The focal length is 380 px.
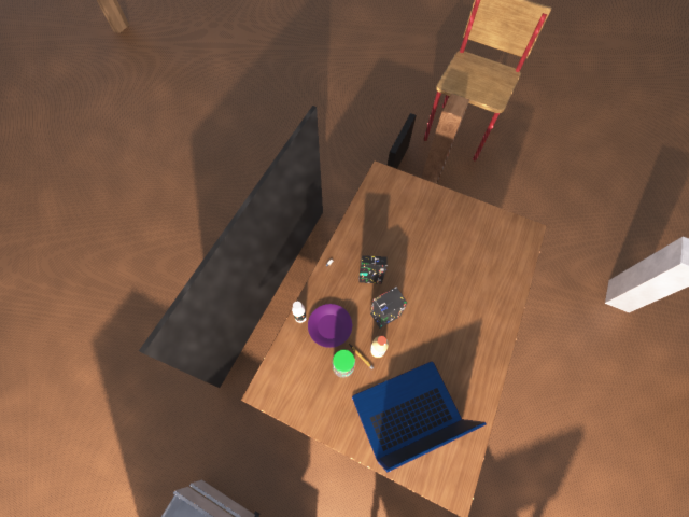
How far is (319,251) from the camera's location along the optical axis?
2.352m

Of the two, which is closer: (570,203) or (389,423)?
(389,423)

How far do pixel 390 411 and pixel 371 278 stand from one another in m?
0.490

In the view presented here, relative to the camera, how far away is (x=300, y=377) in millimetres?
1368

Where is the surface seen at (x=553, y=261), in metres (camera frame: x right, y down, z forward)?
(1.304, 0.017, 2.351)

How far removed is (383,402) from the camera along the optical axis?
1.325 metres

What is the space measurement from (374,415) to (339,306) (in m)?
0.409

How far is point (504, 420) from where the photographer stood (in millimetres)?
1945

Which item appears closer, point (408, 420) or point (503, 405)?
point (408, 420)

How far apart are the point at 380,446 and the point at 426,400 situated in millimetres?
223

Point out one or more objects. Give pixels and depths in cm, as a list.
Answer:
- box [388,307]: 131.6 cm
- plate [329,325]: 144.9 cm
- laptop [410,416]: 130.6 cm

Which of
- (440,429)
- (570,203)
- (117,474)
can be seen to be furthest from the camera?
(570,203)

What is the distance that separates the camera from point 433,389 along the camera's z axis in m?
1.346

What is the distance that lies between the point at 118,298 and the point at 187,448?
0.945 meters

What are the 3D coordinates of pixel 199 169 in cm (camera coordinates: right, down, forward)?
(-100.2, -61.5, 261.2)

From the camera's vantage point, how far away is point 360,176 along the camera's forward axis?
2.612 metres

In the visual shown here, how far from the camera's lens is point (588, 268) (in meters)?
2.332

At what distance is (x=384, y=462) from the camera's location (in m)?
1.152
